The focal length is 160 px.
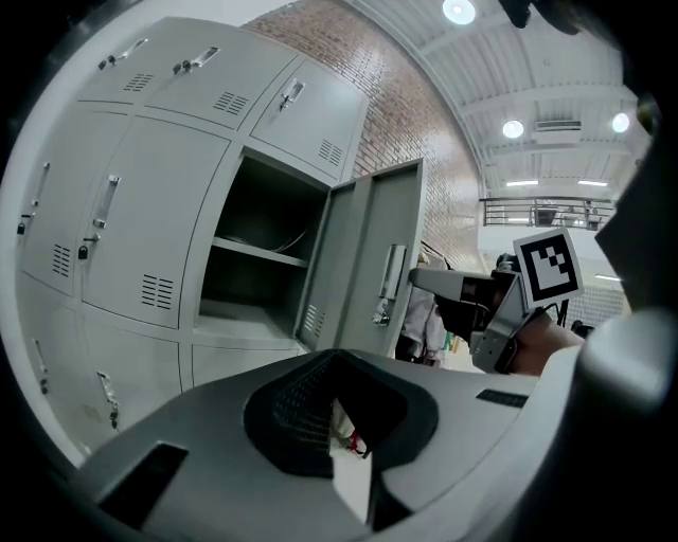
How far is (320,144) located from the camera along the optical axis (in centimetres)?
37.1

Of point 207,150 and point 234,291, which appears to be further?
point 234,291

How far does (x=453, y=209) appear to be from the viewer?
209.5cm

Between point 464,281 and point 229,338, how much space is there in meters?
0.428

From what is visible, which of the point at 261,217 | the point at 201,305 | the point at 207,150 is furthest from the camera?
the point at 261,217

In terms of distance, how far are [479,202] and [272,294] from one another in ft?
18.527

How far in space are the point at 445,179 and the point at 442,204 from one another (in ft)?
1.588

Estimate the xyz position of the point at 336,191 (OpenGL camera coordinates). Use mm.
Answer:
(-2, 205, -399)

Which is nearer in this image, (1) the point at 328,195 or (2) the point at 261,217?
(1) the point at 328,195

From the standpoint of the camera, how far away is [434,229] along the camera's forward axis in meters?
1.687

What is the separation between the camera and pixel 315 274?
15.89 inches

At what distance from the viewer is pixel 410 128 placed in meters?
1.309

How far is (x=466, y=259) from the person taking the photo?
9.208ft

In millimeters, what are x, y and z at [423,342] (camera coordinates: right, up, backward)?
(510, -441, -830)

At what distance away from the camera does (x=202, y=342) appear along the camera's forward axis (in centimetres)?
26.6

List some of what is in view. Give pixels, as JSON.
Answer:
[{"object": "door", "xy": [371, 266]}]

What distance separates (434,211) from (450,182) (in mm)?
952

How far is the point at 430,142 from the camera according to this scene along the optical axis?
1.589 meters
